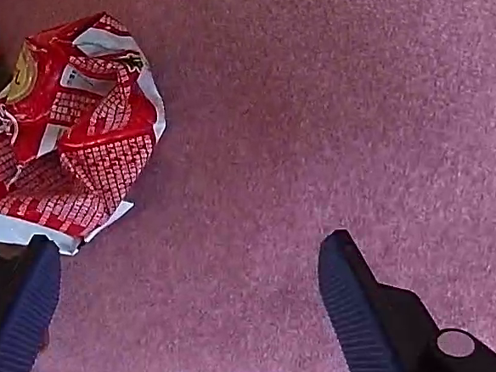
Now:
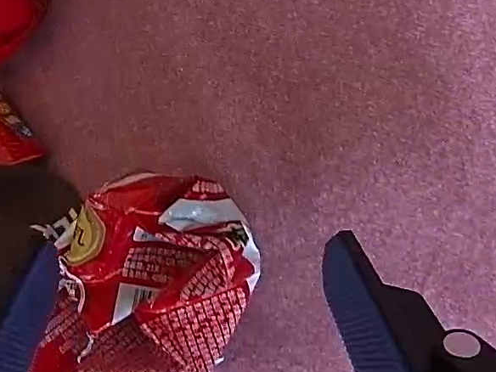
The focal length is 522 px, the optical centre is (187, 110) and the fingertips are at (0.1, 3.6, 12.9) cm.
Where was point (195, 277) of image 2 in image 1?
[102, 102]
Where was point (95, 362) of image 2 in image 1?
[20, 189]
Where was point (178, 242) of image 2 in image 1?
[88, 74]
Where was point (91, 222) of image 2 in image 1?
[26, 62]
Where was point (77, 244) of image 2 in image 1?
[15, 84]
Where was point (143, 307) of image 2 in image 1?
[64, 140]
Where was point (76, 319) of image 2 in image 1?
[9, 156]
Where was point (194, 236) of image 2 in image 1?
[101, 60]
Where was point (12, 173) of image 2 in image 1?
out of view
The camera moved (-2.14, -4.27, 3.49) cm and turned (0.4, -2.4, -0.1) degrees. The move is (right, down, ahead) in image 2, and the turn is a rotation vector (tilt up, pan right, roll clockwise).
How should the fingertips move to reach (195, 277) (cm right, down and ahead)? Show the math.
Match in image 1: (102, 102)
Lens distortion: small
Corrected for the turn = (102, 102) rotated by (-0.4, 2.4, 0.1) degrees = (124, 106)
Shift in y = 106 − 277 = -171 px
Pixels from centre = 106 − 110 = -4 px
Depth = (focal length × move down − pixels from centre × move ahead) ÷ shift = (522 × (-4.27) − (-4) × 3.49) ÷ (-171) = (-2228.94 − (-13.96)) ÷ (-171) = -2214.98 ÷ (-171) = 13.0 cm
Right of the camera = (x − centre x) × depth ÷ focal length = (195 − 187) × 13.0 ÷ 522 = 0.2 cm
Down from the camera = (y − centre y) × depth ÷ focal length = (277 − 110) × 13.0 ÷ 522 = 4.2 cm
From the fingertips = (right, down, depth) − fingertips = (0.2, 4.2, 13.0) − (0.1, 3.6, 12.9) = (0.1, 0.6, 0.1) cm
Between the fingers? yes
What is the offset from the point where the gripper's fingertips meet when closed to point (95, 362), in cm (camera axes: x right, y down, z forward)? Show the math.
Match in image 1: (20, 189)
Lens distortion: too large to triangulate
Estimated depth ≈ 12.9 cm
Right of the camera ≈ -2.5 cm
Down from the camera ≈ 6.9 cm
From the fingertips = (right, down, depth) − fingertips = (-2.5, 6.9, 12.9) − (0.1, 3.6, 12.9) = (-2.6, 3.3, 0.0) cm
Between the fingers? no
